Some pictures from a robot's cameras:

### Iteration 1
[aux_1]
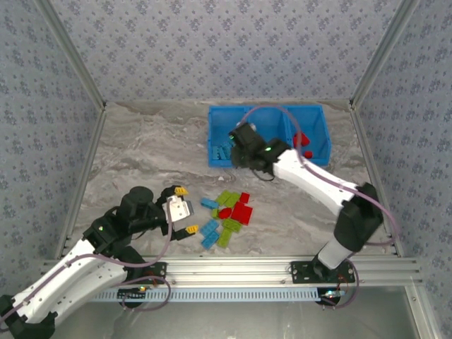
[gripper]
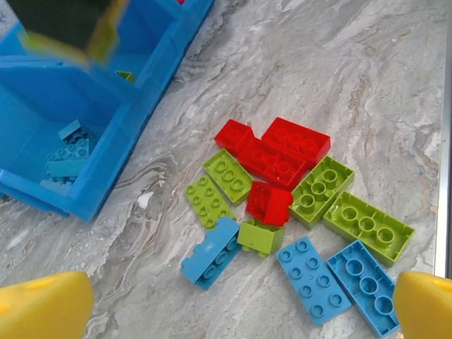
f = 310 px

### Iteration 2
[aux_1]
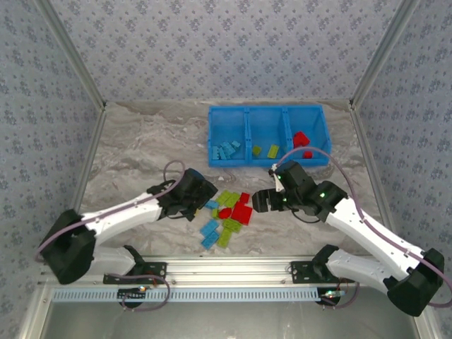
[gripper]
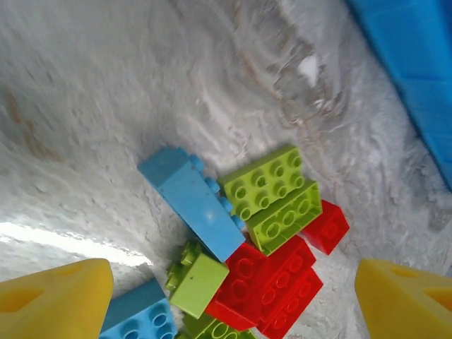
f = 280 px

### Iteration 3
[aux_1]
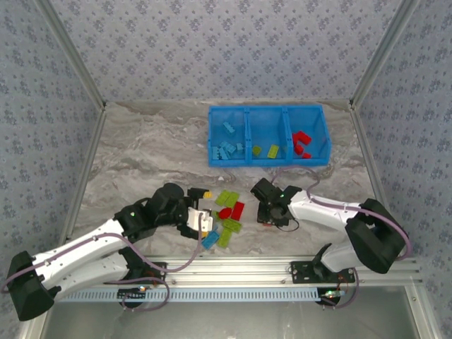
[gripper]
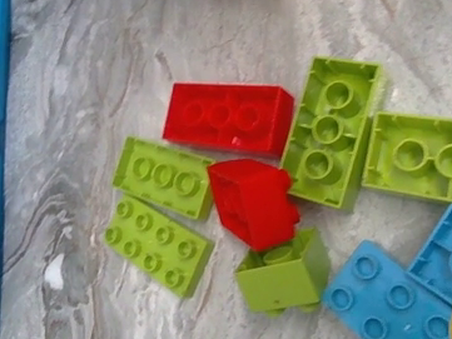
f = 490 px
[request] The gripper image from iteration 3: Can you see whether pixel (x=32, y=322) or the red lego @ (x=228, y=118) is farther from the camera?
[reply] pixel (x=32, y=322)
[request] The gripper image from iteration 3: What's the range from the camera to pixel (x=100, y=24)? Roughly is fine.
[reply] around 0.33 m
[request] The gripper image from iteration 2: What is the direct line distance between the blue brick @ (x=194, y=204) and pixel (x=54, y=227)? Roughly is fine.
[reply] around 0.07 m
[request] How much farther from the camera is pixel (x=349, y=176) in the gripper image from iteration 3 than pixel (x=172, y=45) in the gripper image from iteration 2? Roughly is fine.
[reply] 0.07 m
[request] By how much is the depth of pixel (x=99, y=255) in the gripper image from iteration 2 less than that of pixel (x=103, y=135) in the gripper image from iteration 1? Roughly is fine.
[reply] 0.21 m
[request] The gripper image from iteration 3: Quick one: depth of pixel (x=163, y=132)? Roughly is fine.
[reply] around 0.29 m
